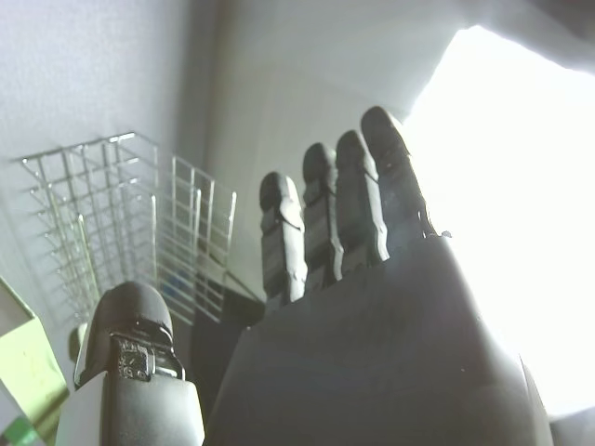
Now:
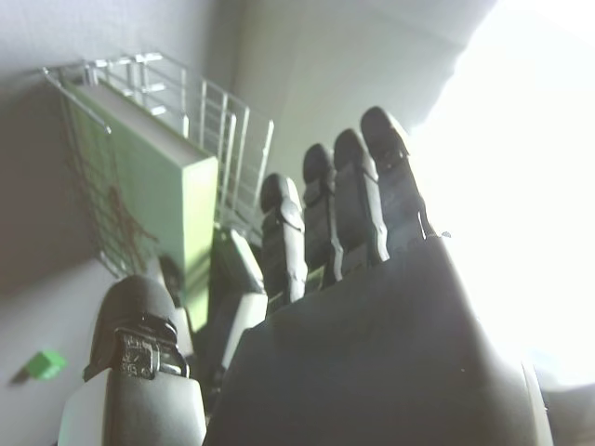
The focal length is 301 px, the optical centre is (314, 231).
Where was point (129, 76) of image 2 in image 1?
[105, 155]
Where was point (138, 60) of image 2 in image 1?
[111, 140]
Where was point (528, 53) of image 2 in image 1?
[467, 116]
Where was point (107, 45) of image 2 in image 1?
[83, 132]
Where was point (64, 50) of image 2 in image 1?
[42, 141]
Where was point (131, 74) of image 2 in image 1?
[106, 153]
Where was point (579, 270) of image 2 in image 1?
[547, 306]
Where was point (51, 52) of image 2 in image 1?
[29, 144]
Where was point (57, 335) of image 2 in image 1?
hidden
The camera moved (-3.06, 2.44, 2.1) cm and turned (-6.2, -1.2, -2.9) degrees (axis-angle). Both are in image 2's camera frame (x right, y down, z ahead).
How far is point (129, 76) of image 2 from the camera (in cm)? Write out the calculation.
Same point in image 1: (105, 155)
Lens distortion: small
With the camera's turn undone = (105, 155) rotated by (6.2, 1.2, 2.9) degrees = (112, 110)
Shift in y = 110 - 76 = 34 px
Pixels from centre = 110 - 231 = -121 px
Depth = (focal length * move down - pixels from centre * move ahead) / shift = (301 * 2.44 - (-121) * 2.1) / 34 = (734.44 - (-254.1)) / 34 = 988.54 / 34 = 29.1 cm
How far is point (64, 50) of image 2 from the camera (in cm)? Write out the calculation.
Same point in image 1: (42, 141)
Lens distortion: too large to triangulate
Depth ≈ 23.1 cm
